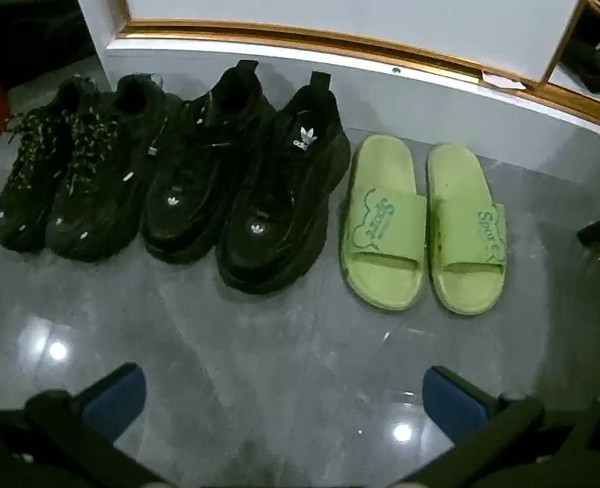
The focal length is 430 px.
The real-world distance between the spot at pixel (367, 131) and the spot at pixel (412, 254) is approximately 21.7 cm.
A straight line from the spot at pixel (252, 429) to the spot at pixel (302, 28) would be 47.0 cm long.
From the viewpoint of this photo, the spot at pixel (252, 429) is 40.1 cm away.
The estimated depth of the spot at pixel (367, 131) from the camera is 59.0 cm.
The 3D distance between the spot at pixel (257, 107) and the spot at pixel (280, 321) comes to 24.5 cm.
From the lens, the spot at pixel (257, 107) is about 48.5 cm away.
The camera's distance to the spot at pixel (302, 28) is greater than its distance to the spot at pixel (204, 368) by 7.0 cm.
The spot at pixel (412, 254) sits 45.7 cm from the camera.
